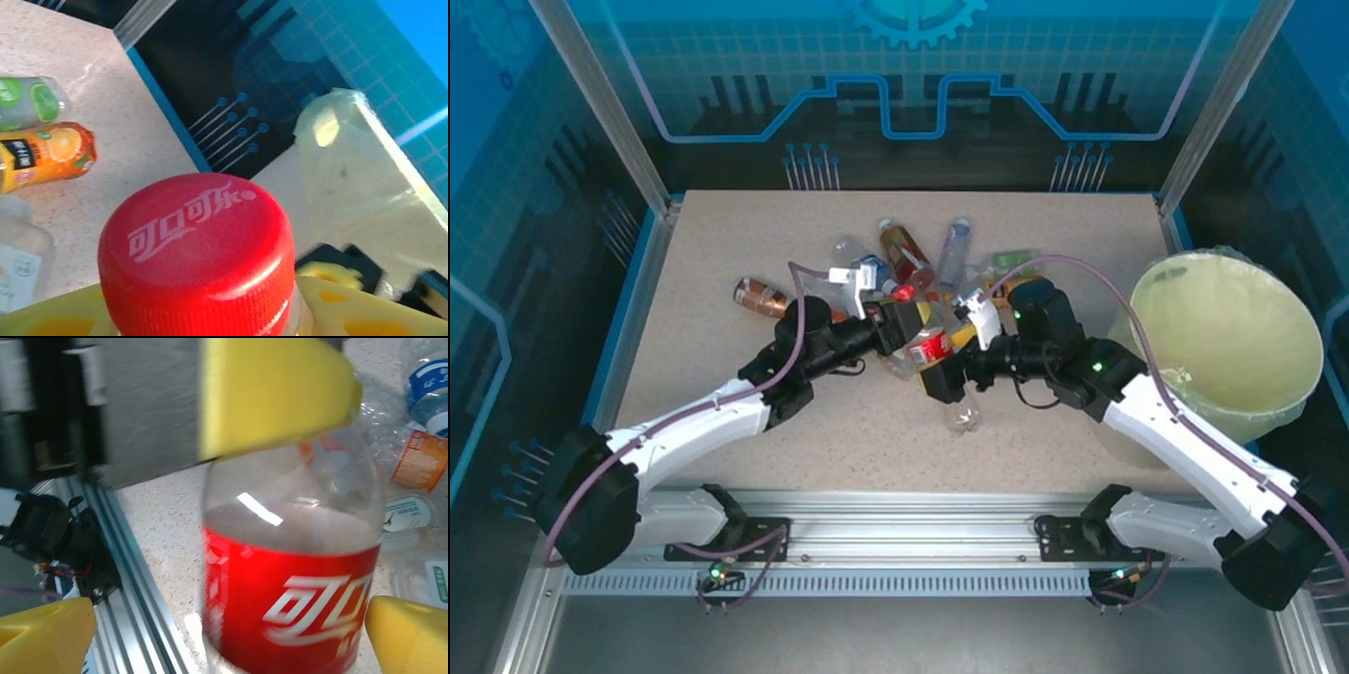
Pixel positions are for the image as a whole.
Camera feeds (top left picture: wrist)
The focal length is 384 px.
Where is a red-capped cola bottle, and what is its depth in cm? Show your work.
Pixel: (196, 258)
Opposite edges: (105, 294), (294, 271)
Apparent size = √((294 − 105)² + (294 − 271)²) = 190 px
Real size ≈ 2.9 cm
Depth = focal length × real size ÷ apparent size = 384 × 2.9 ÷ 190 = 5.9 cm
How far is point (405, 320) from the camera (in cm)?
6.8
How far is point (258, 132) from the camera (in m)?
0.72
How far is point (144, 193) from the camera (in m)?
0.07
